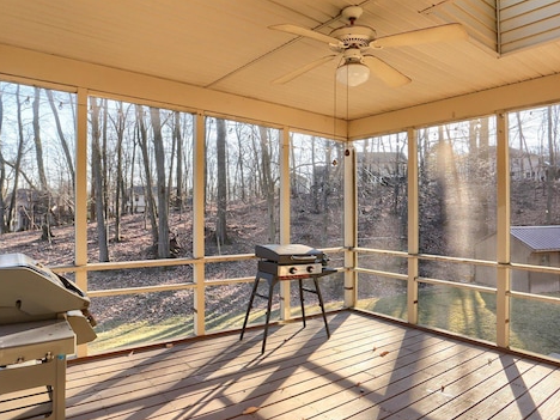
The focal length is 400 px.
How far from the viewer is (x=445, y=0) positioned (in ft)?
8.16

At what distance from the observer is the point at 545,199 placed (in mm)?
4046

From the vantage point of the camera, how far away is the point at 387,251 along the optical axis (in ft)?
17.5

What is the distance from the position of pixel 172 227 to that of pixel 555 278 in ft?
13.1

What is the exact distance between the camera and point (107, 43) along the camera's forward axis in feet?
9.97

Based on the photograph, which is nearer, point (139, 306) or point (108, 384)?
point (108, 384)

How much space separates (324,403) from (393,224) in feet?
9.62

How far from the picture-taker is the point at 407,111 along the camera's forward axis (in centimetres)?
504

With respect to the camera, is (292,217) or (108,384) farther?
(292,217)

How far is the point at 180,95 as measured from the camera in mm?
4037

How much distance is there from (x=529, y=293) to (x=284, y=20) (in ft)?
11.6

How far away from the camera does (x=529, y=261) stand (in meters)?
4.17

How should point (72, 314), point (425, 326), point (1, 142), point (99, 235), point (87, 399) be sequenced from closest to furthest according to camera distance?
point (72, 314)
point (87, 399)
point (1, 142)
point (99, 235)
point (425, 326)

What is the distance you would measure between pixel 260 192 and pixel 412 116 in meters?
2.13

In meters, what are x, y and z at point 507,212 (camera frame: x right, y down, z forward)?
(2.34, 0.02, 4.26)

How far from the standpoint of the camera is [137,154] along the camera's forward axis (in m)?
4.68

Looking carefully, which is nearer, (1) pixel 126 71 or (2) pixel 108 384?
(2) pixel 108 384

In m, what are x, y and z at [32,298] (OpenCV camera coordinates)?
(-1.17, 0.42, 1.82)

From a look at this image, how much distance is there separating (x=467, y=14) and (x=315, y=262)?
254cm

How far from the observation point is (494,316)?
4.34 meters

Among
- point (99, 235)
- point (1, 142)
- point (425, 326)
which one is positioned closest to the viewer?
point (1, 142)

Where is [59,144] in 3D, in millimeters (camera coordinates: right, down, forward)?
(-2251, -672, 3879)

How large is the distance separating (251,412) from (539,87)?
3912 mm
